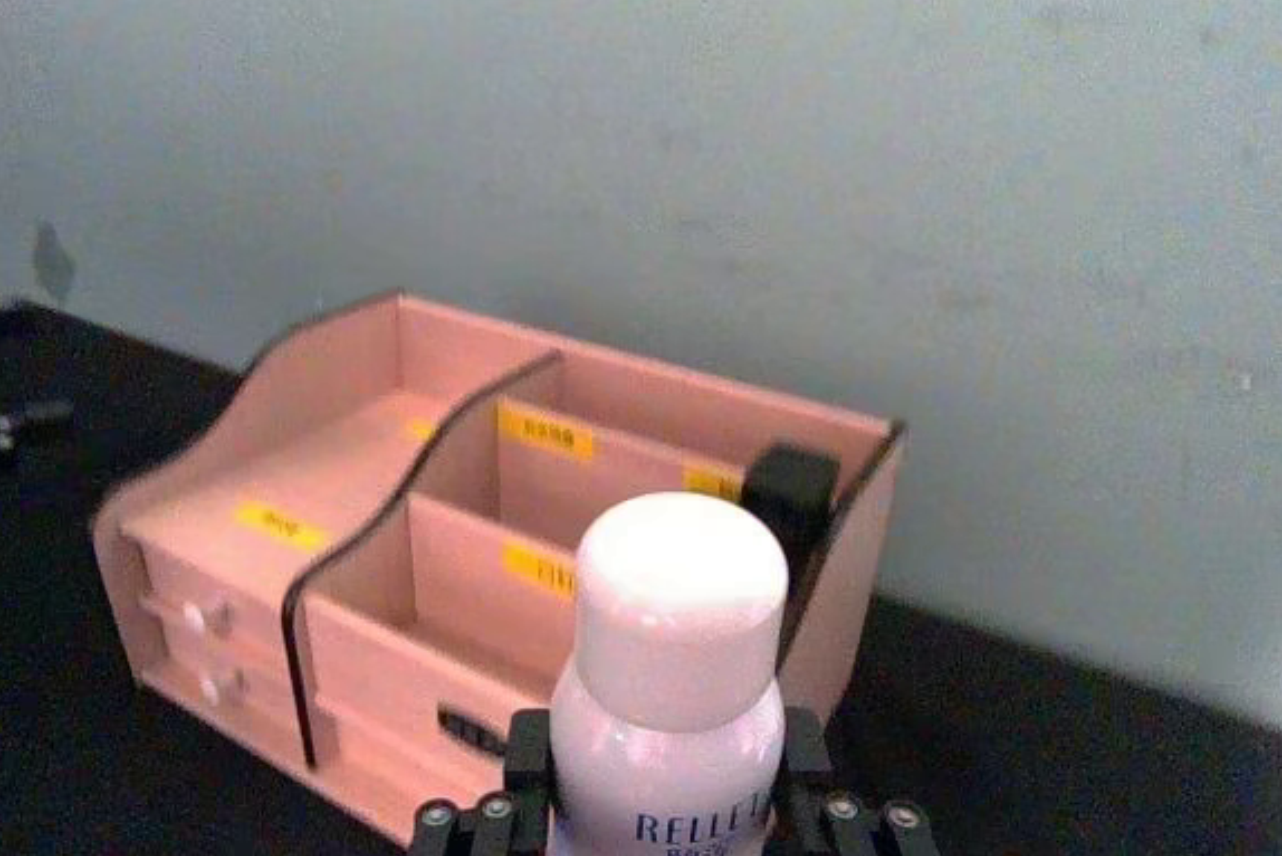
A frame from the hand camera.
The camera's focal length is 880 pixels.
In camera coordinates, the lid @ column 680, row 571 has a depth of 132 mm.
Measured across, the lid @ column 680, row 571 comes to 32 mm.
